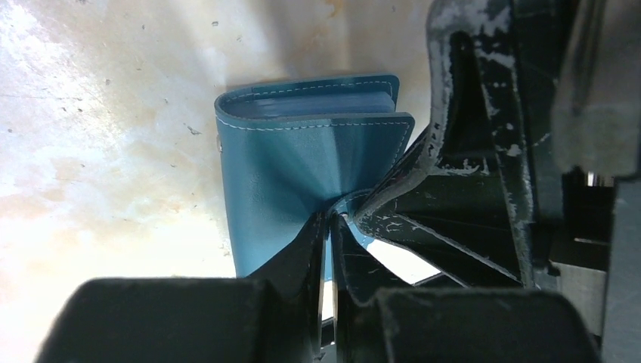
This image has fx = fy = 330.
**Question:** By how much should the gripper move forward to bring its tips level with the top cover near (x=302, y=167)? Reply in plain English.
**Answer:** Roughly 6 mm.

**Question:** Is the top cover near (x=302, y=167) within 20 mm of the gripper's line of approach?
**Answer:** no

